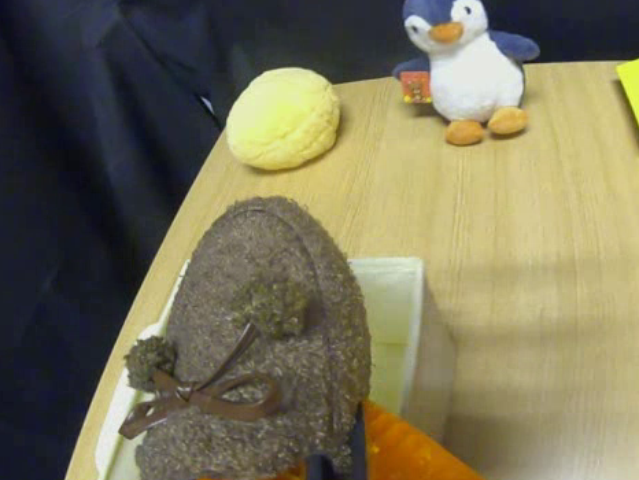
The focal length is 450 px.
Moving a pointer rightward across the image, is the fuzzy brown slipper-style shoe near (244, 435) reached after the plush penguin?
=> no
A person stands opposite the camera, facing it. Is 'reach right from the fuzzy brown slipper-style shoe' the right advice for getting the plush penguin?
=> no
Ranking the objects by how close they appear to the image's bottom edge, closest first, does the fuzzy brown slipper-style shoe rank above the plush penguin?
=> yes
